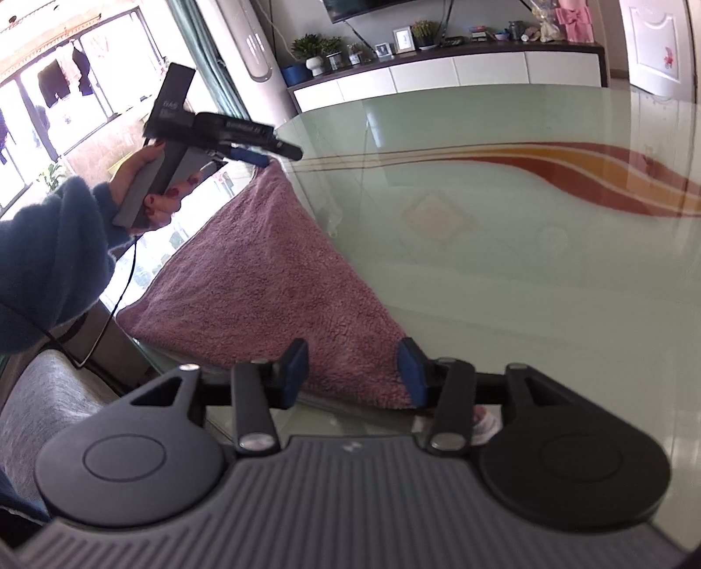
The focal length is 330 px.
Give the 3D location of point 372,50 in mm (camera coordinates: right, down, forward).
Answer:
(119, -1439, 1737)

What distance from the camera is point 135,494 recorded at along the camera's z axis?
1.42 inches

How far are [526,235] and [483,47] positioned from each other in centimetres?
149.4

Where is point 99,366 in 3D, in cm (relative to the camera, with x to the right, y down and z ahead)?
(-72.3, 26.0, 69.0)

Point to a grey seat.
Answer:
(47, 394)

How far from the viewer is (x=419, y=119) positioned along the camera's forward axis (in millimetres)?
458

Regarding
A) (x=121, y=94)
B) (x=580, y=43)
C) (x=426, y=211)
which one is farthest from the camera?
(x=121, y=94)

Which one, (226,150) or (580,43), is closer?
(226,150)

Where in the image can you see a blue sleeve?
[47,258]

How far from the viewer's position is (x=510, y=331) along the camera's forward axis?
0.551 ft

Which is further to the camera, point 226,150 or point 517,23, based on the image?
point 517,23

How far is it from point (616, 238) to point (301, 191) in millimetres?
338

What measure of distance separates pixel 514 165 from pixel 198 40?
238.6 centimetres

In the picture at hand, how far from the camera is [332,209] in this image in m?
0.328

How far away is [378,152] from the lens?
40.2cm

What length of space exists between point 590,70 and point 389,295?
1.535 metres

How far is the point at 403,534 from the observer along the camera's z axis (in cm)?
3.7

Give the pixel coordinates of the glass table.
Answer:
(503, 244)

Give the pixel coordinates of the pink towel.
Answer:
(259, 280)

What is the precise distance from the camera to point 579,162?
10.10 inches

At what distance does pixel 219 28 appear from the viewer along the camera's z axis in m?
1.598
